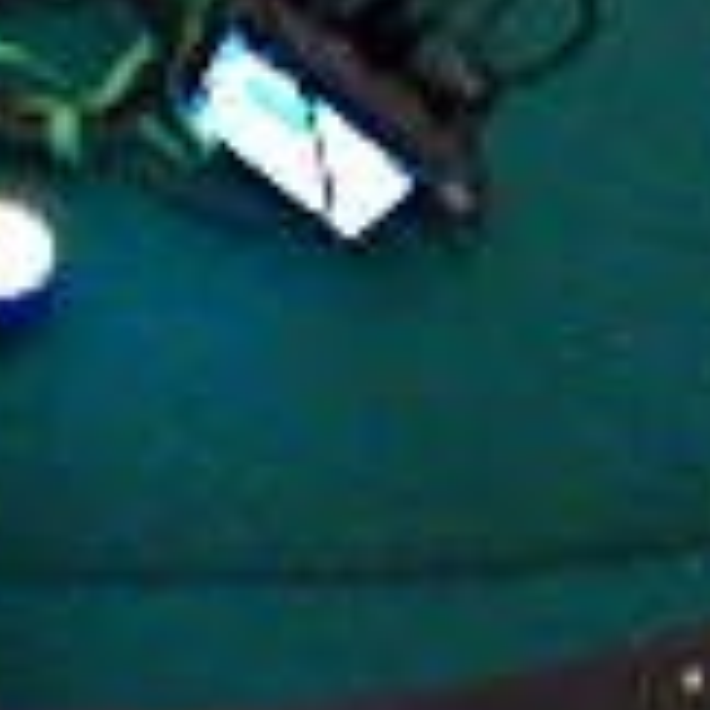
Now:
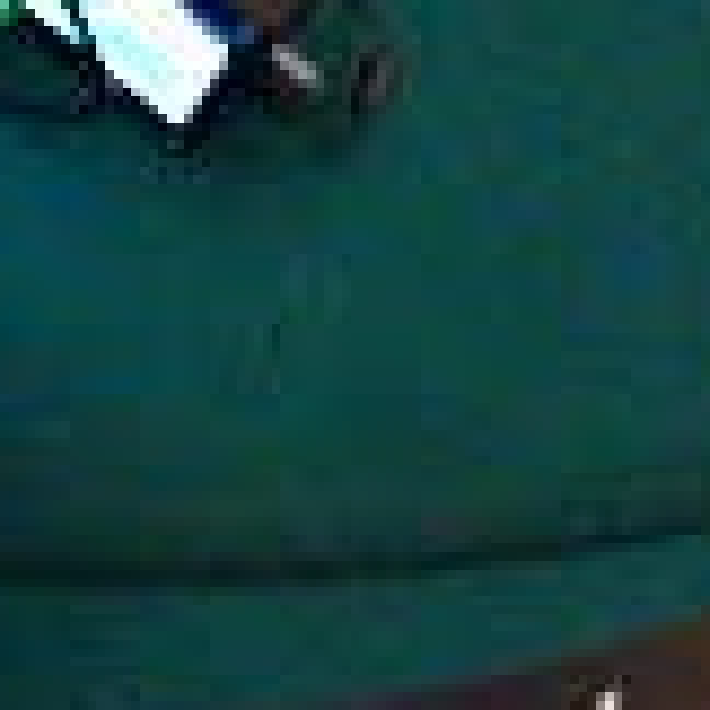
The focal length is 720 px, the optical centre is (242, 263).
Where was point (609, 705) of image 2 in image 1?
[694, 681]
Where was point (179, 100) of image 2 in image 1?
[355, 221]
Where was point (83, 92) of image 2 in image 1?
[274, 211]
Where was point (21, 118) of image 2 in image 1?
[216, 226]
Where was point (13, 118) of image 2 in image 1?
[208, 226]
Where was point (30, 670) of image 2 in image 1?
[298, 650]
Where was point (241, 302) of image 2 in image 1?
[405, 371]
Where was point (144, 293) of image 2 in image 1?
[336, 367]
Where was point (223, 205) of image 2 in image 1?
[386, 298]
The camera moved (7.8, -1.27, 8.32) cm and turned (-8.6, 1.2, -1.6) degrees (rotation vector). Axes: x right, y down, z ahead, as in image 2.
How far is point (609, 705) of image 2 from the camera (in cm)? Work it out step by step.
In image 1: (694, 681)
Lens distortion: too large to triangulate
Depth by eye ≈ 27.6 cm
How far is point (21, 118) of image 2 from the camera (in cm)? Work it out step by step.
In image 1: (216, 226)
Lens distortion: too large to triangulate
Depth by eye ≈ 28.0 cm
